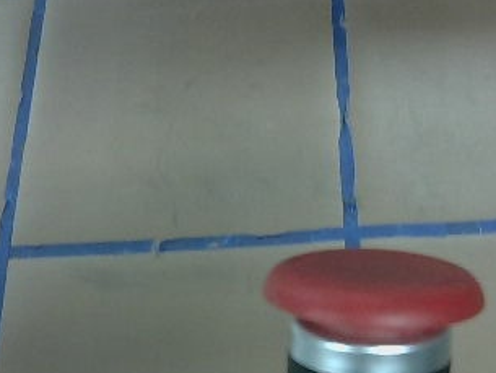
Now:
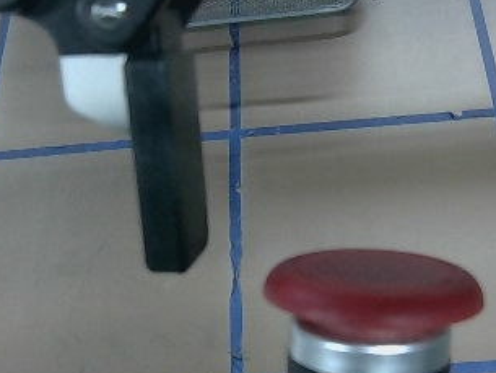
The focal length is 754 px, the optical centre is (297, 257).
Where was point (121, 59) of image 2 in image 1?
moved
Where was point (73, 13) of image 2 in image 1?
moved
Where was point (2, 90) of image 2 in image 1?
out of view
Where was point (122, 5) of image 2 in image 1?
out of view
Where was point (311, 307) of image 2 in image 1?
moved
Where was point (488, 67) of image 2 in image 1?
out of view
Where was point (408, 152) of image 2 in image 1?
out of view
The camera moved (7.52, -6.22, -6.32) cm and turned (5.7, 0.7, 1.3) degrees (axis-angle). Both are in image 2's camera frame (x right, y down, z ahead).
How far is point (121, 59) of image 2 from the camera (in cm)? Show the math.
In image 1: it moved, so can't triangulate
Depth by eye ≈ 13.5 cm
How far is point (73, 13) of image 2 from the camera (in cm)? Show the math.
In image 1: it moved, so can't triangulate
Depth by eye ≈ 13.2 cm
